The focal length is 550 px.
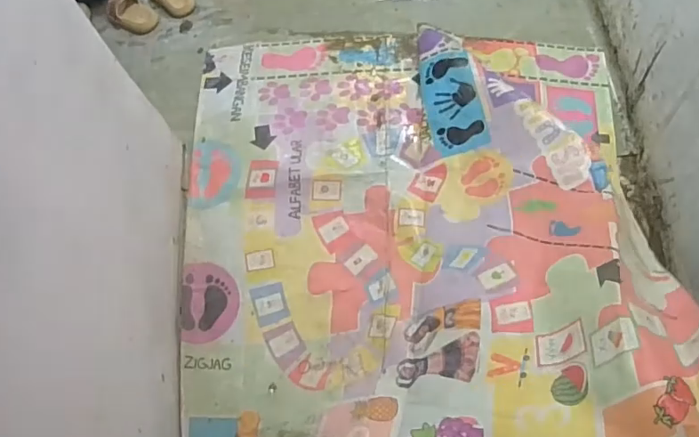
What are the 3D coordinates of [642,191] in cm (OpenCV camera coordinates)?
(78.7, -8.3, 133.3)

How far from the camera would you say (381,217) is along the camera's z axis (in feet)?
4.537

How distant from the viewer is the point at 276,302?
52.09 inches

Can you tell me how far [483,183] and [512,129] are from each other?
164mm

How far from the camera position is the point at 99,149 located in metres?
1.048

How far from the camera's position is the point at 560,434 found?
0.804 meters

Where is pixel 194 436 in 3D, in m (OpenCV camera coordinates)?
(-0.375, 0.520, 1.214)

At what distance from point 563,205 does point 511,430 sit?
1.792ft

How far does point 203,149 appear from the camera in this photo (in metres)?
1.508

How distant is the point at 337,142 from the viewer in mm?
1482

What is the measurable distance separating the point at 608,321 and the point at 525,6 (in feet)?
3.831

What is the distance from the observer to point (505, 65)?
4.941 ft

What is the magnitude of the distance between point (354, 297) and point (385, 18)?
91.6cm

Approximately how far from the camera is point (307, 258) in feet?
4.534

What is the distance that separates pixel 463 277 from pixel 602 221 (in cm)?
32.3

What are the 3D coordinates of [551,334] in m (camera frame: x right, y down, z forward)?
(0.374, 0.209, 0.953)

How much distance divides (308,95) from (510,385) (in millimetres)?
990

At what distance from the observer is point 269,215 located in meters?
1.446
